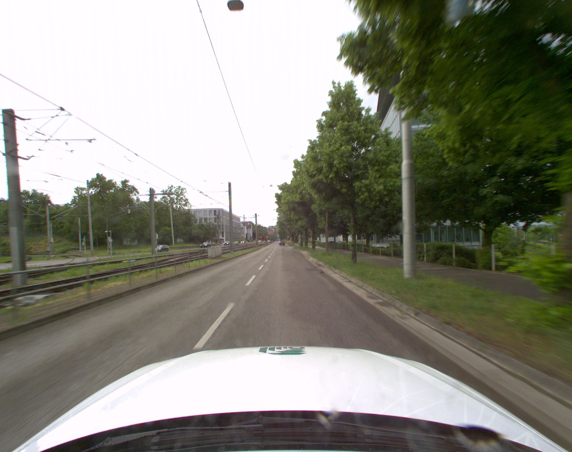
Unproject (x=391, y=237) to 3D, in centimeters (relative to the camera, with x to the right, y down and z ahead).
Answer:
(866, 96, 2350)

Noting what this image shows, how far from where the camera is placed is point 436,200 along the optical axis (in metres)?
15.0

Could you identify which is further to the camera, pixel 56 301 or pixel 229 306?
pixel 56 301

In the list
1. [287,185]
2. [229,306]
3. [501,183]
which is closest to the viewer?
[229,306]

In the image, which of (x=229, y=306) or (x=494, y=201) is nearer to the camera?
(x=229, y=306)

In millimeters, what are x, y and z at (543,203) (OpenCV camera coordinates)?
(10794, -897, 12167)

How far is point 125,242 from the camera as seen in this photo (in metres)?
67.6

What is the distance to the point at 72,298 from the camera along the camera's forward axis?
711cm

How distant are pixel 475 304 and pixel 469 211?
9241 millimetres

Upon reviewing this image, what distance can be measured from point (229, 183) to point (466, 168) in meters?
23.6

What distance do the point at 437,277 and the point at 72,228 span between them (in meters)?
83.4

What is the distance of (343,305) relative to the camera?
21.6 feet

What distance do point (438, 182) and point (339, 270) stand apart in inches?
261

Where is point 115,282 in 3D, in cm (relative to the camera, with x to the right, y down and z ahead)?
(-644, 210, 1027)

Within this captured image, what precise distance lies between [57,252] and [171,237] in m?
24.3

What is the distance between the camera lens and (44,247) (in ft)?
217

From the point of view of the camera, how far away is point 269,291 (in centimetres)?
846

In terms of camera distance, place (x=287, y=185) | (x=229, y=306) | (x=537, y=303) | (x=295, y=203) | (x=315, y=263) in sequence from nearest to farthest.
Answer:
(x=537, y=303)
(x=229, y=306)
(x=315, y=263)
(x=295, y=203)
(x=287, y=185)

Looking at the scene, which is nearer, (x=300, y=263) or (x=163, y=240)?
(x=300, y=263)

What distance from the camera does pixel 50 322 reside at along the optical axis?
17.5 feet

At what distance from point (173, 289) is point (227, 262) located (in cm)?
1251

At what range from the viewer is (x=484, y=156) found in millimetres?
8262

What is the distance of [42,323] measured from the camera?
17.1 feet
